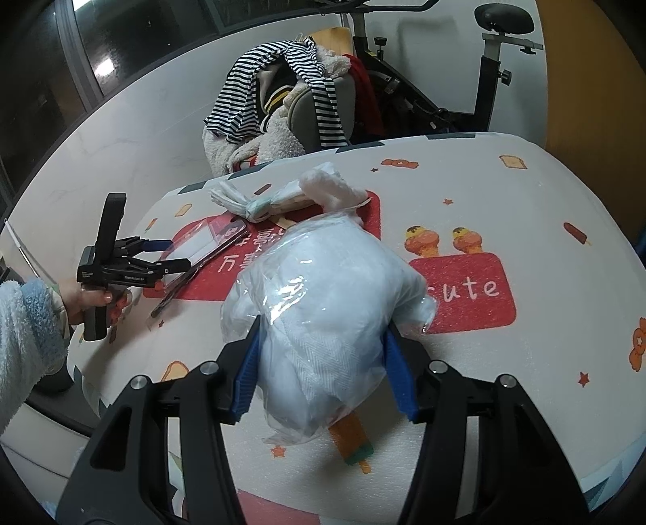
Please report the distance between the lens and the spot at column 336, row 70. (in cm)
about 60.3cm
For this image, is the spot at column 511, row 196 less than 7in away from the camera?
no
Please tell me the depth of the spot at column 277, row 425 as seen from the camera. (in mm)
about 88mm
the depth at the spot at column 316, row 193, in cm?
about 24.1cm
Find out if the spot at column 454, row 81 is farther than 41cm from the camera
yes
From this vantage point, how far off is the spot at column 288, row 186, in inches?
about 11.9in
